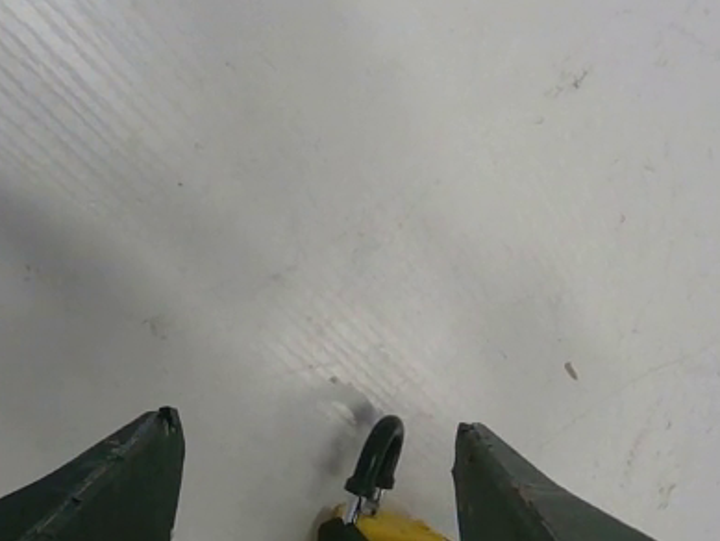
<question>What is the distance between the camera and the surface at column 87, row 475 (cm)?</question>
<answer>11</answer>
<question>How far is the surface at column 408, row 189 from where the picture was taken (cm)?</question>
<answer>29</answer>
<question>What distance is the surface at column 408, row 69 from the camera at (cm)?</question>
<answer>27</answer>
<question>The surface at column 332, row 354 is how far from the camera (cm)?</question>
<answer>29</answer>
